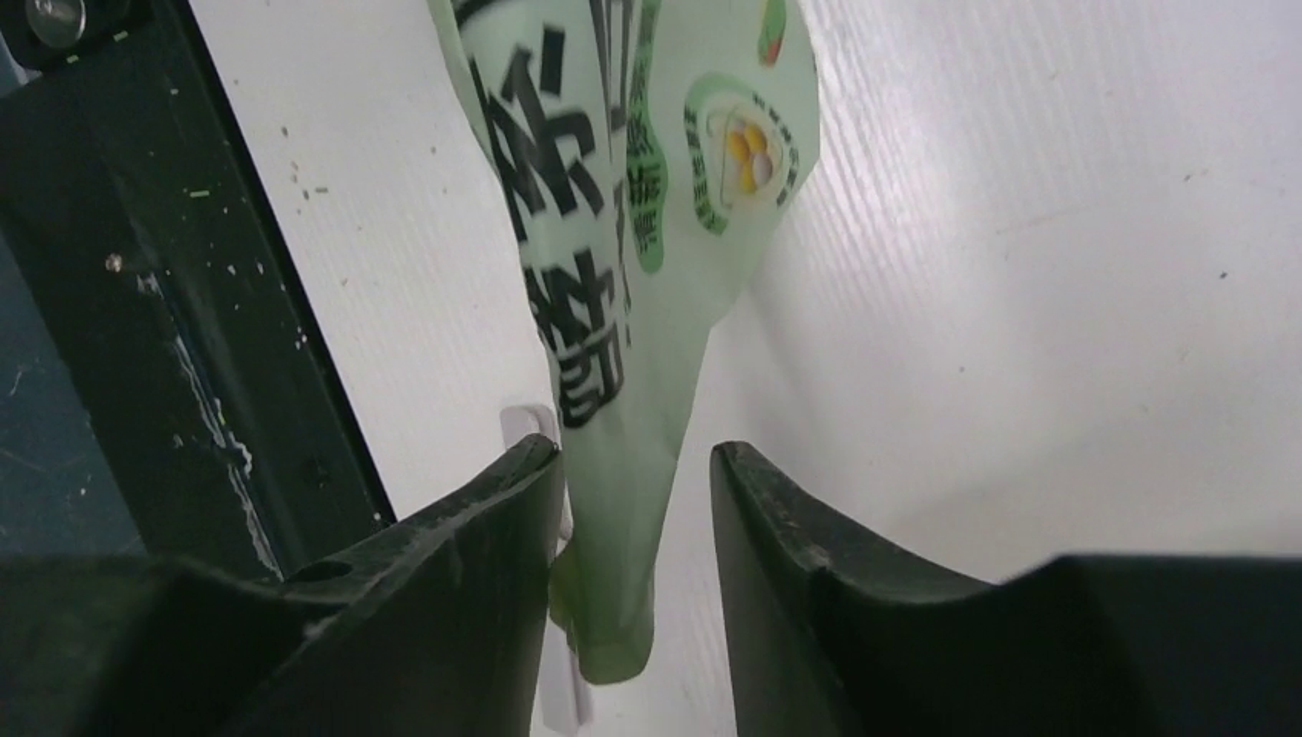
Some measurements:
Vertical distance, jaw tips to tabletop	12 centimetres.
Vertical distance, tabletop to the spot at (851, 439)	0 centimetres.
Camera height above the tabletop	26 centimetres.
